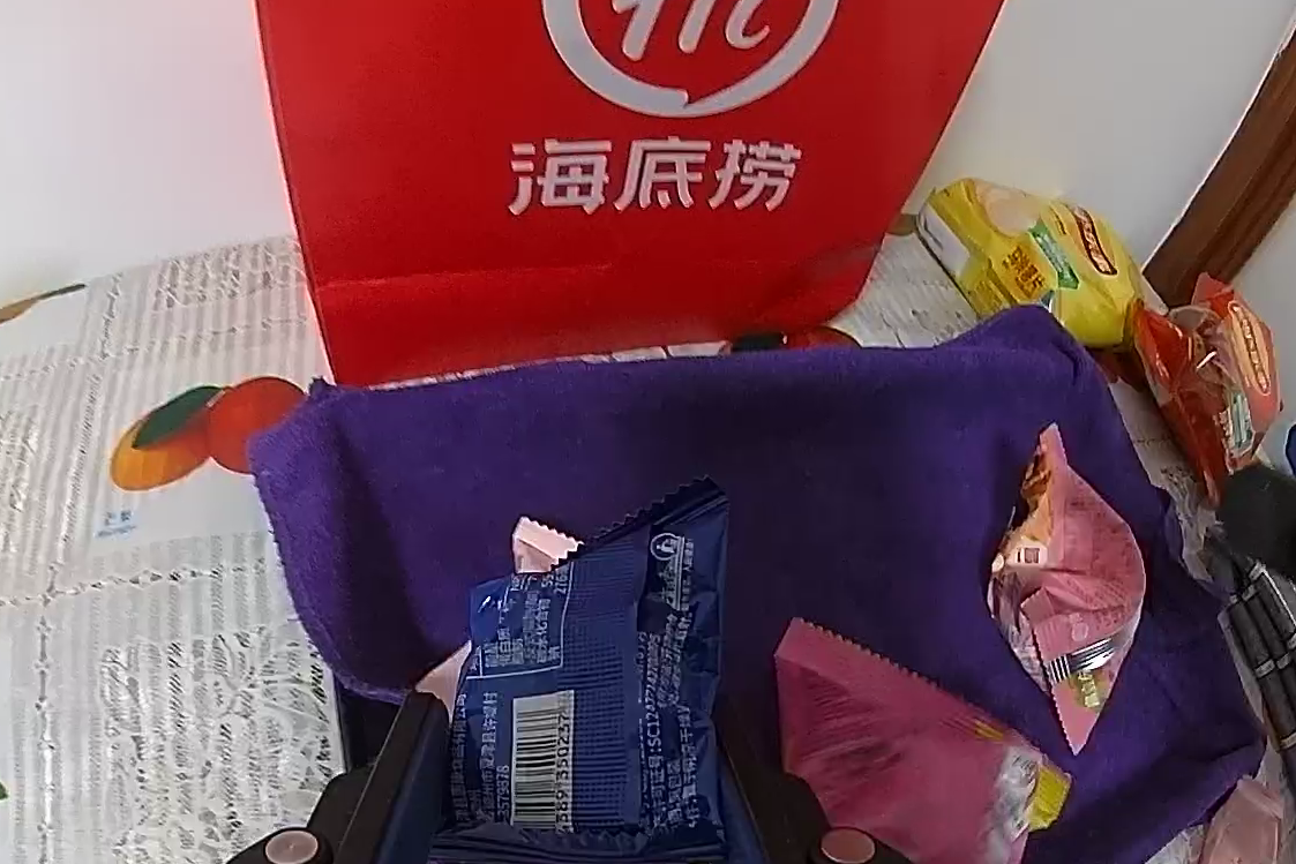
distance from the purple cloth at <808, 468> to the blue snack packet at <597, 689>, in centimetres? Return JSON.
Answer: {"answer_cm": 17.4}
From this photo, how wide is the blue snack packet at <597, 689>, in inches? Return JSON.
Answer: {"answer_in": 1.7}
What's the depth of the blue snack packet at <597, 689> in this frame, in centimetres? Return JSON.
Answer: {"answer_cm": 10.5}
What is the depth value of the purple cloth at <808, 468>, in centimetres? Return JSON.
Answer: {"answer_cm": 25.0}
